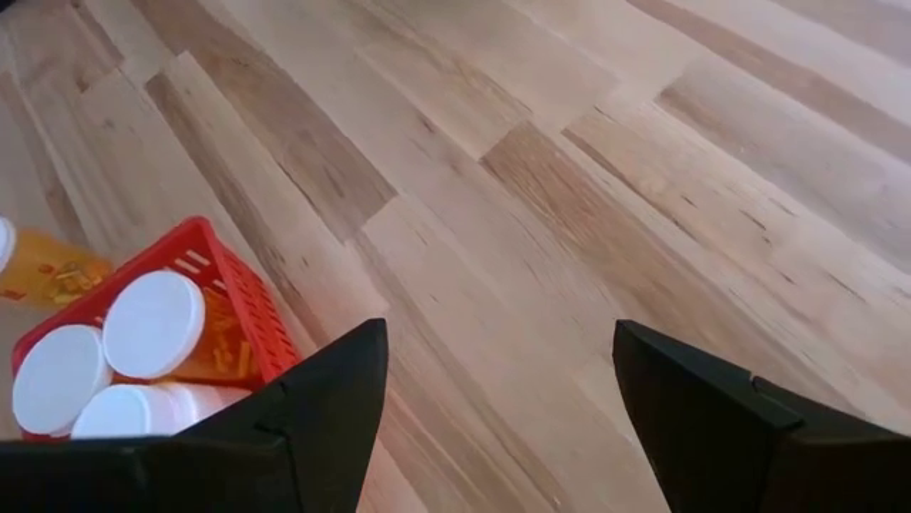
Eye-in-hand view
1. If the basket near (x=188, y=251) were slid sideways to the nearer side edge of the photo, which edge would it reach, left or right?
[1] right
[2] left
2
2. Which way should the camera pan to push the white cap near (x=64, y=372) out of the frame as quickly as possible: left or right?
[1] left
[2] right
2
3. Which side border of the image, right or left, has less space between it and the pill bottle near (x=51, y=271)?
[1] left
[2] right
1
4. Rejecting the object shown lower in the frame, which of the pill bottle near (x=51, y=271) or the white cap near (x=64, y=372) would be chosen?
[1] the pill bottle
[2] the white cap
1
